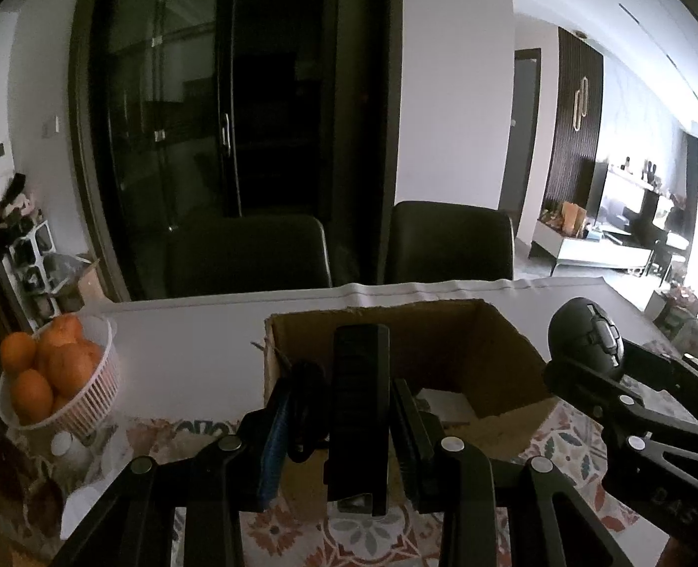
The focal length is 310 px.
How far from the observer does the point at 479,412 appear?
319 mm

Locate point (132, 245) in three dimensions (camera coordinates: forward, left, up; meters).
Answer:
(1.362, 1.177, 0.236)

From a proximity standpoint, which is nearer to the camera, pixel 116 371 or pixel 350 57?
pixel 116 371

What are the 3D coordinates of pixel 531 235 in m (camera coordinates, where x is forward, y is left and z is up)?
(2.561, -1.768, 0.503)

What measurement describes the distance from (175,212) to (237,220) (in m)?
0.989

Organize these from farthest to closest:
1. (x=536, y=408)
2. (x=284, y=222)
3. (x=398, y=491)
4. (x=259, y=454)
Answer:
(x=284, y=222) > (x=398, y=491) > (x=536, y=408) > (x=259, y=454)

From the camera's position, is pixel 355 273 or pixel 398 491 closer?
pixel 398 491

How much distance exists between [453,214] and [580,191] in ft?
8.568

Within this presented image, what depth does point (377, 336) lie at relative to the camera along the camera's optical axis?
109 mm

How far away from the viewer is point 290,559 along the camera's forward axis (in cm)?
19.3

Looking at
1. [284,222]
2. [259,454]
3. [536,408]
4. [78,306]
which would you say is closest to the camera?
[259,454]

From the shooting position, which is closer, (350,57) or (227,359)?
(227,359)

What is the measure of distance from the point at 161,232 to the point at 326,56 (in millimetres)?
1204

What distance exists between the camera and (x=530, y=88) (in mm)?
2142

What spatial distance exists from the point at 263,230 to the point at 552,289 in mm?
692

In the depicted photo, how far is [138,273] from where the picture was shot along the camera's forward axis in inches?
57.05

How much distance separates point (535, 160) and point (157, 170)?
9.759 ft

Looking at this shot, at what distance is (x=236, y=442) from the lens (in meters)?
0.069

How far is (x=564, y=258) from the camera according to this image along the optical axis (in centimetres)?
217.6

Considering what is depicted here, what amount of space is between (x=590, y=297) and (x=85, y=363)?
102.4cm

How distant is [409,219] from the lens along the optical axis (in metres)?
0.779

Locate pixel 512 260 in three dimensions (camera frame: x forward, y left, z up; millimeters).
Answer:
(799, -477, 75)

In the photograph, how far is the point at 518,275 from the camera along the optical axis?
89.44 inches
